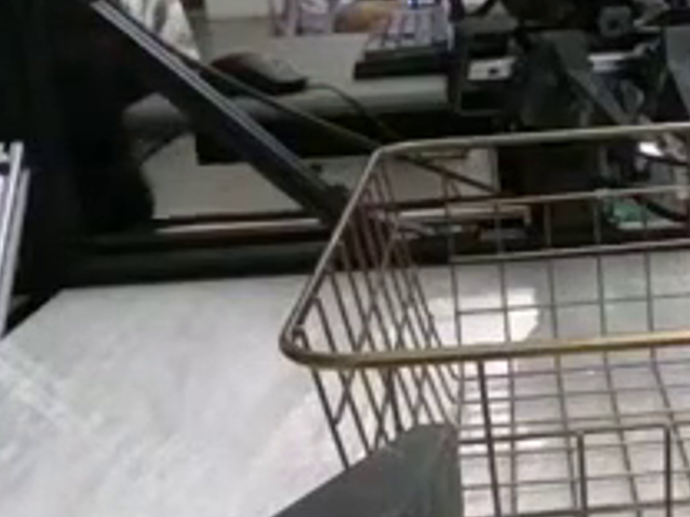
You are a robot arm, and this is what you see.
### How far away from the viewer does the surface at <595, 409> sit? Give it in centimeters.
Roughly 49.9cm.

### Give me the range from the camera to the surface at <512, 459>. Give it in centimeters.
Roughly 44.1cm from the viewpoint.

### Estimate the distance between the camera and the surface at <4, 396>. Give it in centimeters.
The surface at <4, 396> sits about 61.0cm away.

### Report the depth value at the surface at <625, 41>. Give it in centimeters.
About 62.6cm.

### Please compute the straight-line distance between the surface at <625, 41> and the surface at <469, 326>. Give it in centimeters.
Just about 19.4cm.

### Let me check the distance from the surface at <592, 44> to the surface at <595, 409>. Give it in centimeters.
Roughly 23.8cm in a straight line.

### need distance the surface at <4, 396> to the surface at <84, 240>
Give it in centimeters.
It's about 23.8cm.

